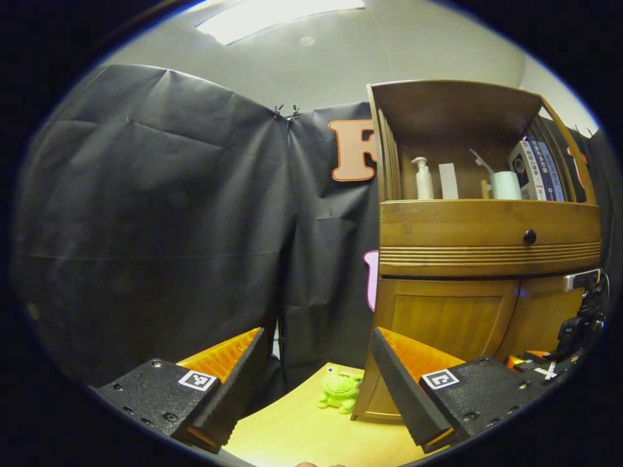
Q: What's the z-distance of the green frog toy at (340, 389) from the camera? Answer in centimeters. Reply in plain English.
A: Estimated at 42cm.
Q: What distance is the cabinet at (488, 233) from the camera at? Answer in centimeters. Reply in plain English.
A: Roughly 24cm from the viewpoint.
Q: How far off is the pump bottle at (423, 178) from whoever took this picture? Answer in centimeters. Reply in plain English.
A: The depth is 51cm.
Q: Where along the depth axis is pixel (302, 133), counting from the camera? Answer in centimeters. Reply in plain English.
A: Approximately 85cm.
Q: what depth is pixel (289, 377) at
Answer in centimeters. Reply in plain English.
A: Somewhere near 68cm.
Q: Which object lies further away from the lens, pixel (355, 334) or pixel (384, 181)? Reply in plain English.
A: The more distant is pixel (355, 334).
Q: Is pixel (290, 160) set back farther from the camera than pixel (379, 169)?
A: yes
